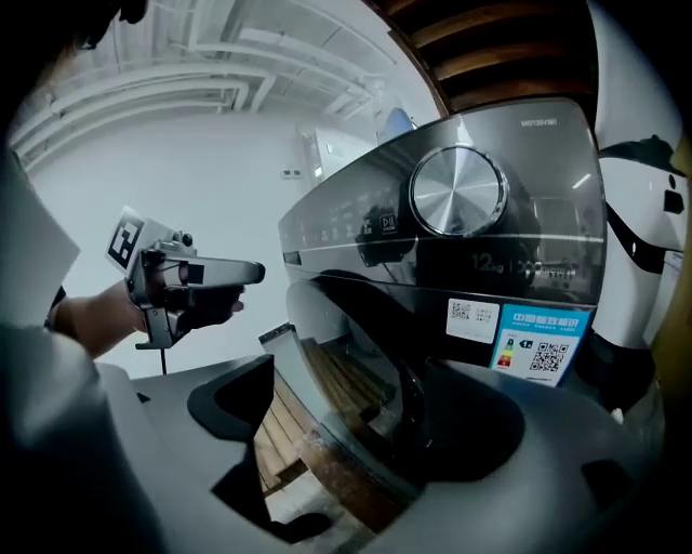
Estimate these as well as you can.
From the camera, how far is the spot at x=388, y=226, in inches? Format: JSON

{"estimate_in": 5.5}

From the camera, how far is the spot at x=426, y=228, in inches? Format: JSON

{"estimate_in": 4.5}

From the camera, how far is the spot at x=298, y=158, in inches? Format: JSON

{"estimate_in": 56.3}

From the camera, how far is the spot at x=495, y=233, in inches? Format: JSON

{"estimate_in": 3.1}

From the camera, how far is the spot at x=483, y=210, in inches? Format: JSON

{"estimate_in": 2.8}

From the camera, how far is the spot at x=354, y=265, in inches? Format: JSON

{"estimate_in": 7.6}

